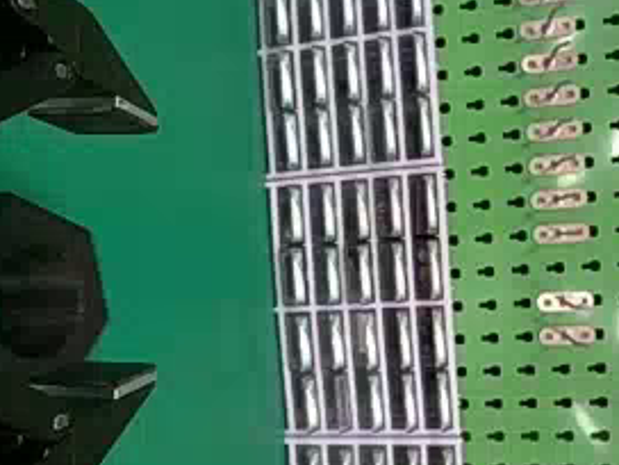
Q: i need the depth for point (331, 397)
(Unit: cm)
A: Around 62.1 cm.
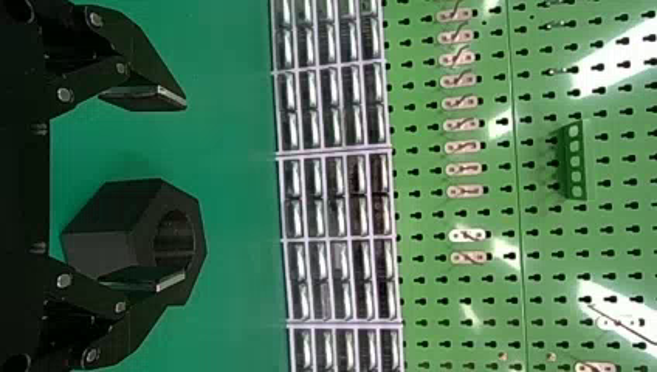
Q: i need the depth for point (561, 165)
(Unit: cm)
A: Around 71.5 cm.
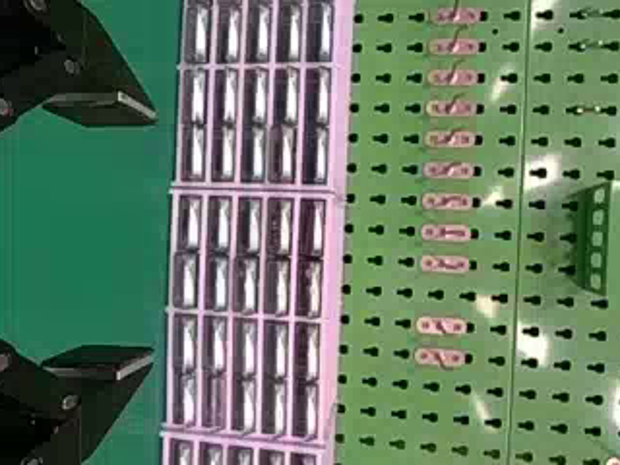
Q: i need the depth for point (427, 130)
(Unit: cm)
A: Around 66.2 cm.
